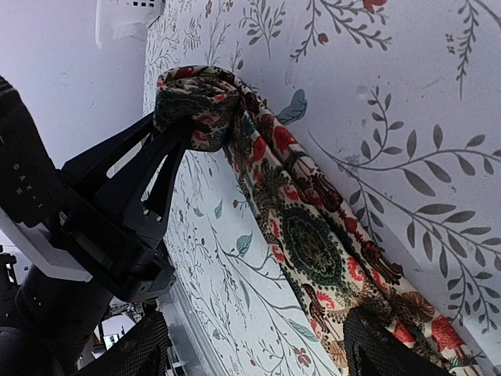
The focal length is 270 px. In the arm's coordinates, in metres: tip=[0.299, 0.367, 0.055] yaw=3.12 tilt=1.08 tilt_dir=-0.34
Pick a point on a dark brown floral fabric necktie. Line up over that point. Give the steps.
Dark brown floral fabric necktie: pixel (337, 270)
Where the gripper would land: (319, 296)
Error right in the picture ≈ 0.009 m
Error up in the picture ≈ 0.016 m
Picture right, in the arm's axes = (cos(yaw), sin(yaw)) = (cos(3.12), sin(3.12)) = (-1.000, 0.022)
Picture up, in the arm's axes = (-sin(yaw), cos(yaw)) = (-0.022, -1.000)
Move = error right × picture right + error up × picture up = 0.009 × (-1.000, 0.022) + 0.016 × (-0.022, -1.000) = (-0.009, -0.016) m
Goal = tip + move = (0.299, 0.367) + (-0.009, -0.016) = (0.290, 0.351) m
Length of the move = √((-0.009)² + (-0.016)²) = 0.018 m
Already lined up (within 0.02 m)? 0.018 < 0.02, so yes
